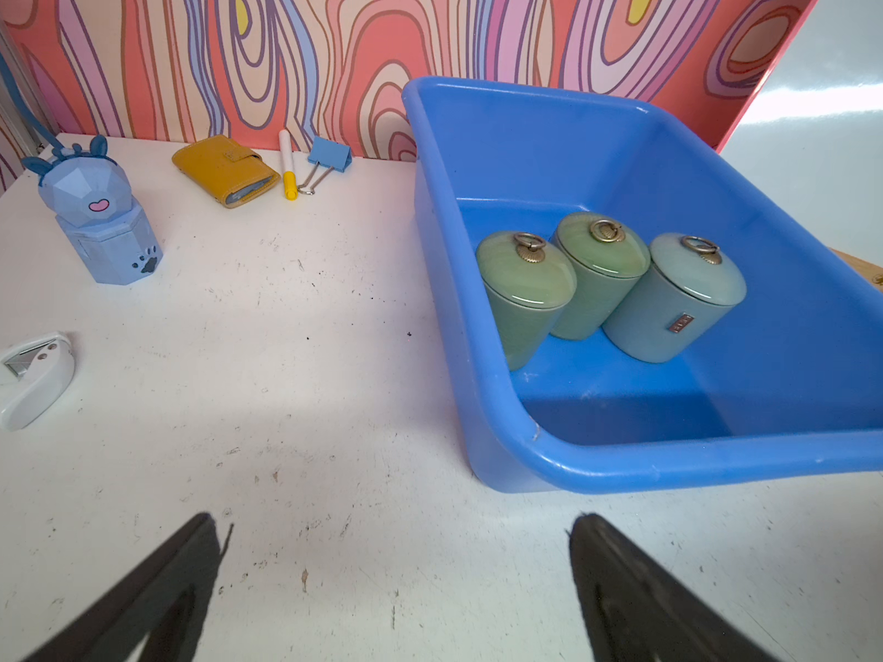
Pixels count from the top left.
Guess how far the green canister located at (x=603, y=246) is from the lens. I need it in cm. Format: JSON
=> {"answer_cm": 30.1}
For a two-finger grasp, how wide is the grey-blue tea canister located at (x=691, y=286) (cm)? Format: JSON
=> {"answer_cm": 7.0}
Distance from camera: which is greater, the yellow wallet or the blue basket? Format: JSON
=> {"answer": "yellow wallet"}
